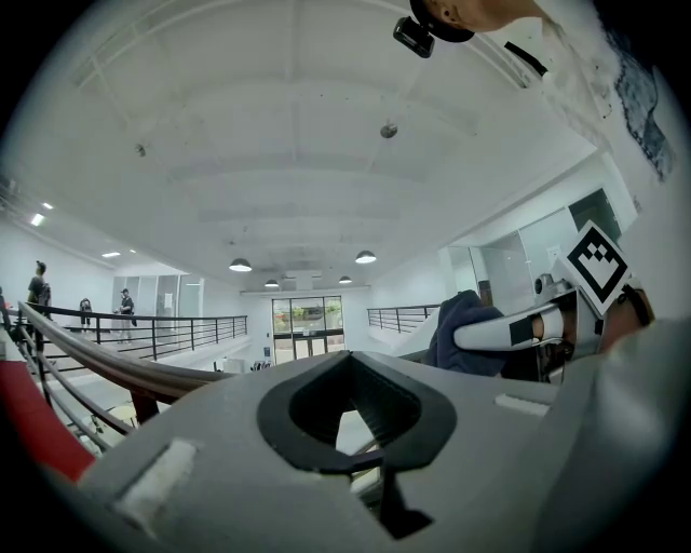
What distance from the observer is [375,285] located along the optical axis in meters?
7.355

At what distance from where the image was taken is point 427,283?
3.915 metres

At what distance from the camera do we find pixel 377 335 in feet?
21.248

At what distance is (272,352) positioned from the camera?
6.714 m

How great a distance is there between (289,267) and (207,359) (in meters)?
4.551

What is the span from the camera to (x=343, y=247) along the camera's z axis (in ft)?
18.906

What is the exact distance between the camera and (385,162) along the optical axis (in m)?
2.720

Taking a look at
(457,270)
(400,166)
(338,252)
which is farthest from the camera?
(338,252)

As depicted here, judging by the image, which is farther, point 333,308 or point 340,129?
point 333,308

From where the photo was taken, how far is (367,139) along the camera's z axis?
2.234 metres

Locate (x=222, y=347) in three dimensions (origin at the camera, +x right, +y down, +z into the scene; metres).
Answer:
(-4.028, 2.419, 4.166)

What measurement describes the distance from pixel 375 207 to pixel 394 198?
0.581 m

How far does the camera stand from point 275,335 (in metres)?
7.151

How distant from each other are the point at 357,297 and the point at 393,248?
12.765ft

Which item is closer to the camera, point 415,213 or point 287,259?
point 415,213

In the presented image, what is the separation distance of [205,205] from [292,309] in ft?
19.037

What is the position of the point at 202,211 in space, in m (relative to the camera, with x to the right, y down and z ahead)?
(-3.632, -1.494, 3.093)

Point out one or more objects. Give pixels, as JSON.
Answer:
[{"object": "cloth", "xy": [446, 342]}, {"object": "handrail", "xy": [96, 363]}]
